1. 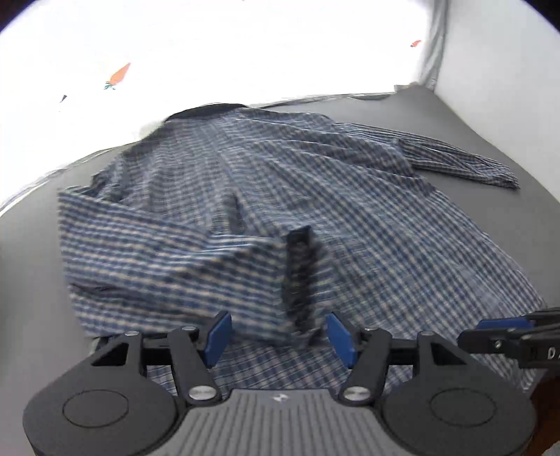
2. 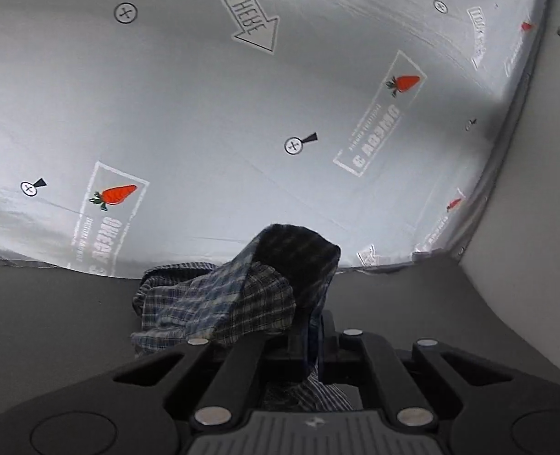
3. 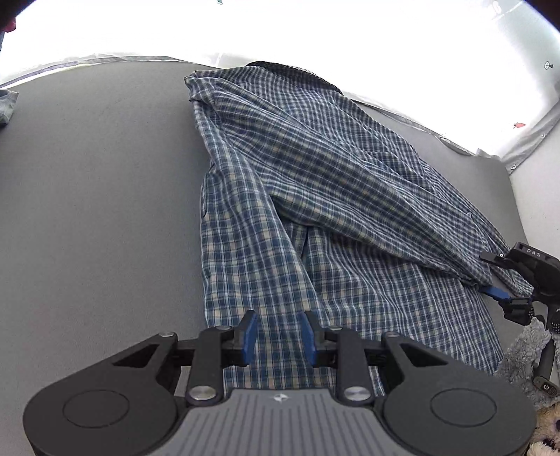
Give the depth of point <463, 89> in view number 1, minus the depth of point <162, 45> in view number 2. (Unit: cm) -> 19.1 centimeters
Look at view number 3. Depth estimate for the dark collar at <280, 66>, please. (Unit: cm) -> 34.1 centimeters
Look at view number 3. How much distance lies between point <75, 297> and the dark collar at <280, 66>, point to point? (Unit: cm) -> 41.8 centimeters
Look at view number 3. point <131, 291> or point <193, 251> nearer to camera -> point <131, 291>
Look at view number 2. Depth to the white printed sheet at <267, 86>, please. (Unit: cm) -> 43.2 centimeters
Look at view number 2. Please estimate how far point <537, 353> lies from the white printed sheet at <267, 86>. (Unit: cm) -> 90.5 centimeters
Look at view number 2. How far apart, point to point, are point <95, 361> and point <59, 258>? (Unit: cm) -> 19.2 centimeters
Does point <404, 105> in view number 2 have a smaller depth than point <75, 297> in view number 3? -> nope
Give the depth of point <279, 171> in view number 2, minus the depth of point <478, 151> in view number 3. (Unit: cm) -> -8.6 centimeters
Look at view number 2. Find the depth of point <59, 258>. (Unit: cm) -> 46.5 centimeters
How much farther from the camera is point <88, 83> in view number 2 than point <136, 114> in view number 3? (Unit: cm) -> 9.2 centimeters
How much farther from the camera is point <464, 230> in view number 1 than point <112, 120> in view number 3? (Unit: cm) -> 4.8 centimeters
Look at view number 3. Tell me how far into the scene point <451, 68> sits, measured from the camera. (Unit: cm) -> 31.8 centimeters
